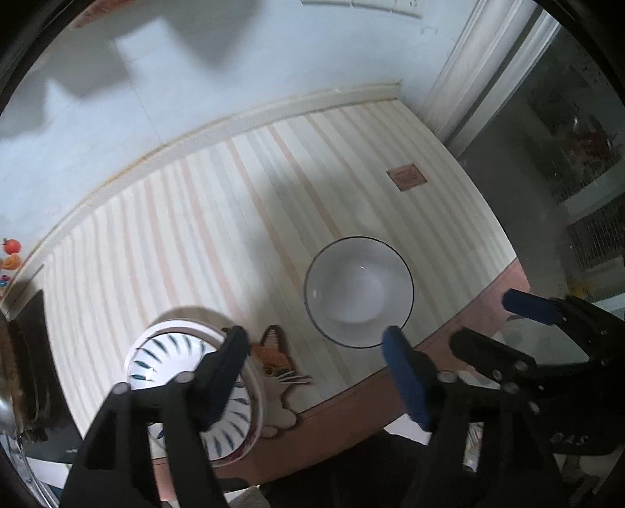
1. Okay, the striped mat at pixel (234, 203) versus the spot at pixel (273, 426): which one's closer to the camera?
the spot at pixel (273, 426)
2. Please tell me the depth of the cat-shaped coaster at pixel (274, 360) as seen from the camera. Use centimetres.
about 29.3 centimetres
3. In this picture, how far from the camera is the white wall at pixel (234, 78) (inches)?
about 10.9 inches
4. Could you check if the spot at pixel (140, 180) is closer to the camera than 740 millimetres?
yes
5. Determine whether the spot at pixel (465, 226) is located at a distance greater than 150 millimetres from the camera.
yes
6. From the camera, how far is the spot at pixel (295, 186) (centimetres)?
about 36.7 centimetres
